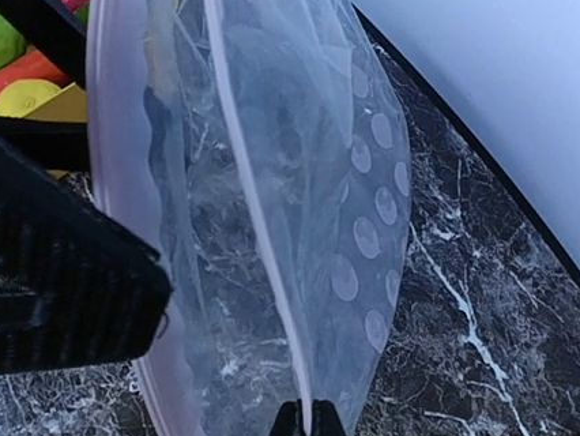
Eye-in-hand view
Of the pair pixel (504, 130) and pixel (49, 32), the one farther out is pixel (504, 130).
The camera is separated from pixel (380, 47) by 19.3 in.
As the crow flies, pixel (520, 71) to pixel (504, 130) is 2.8 in.
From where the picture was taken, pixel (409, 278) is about 15.2 in away.
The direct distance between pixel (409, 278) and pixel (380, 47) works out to 10.4 in.
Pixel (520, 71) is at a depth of 15.8 in.
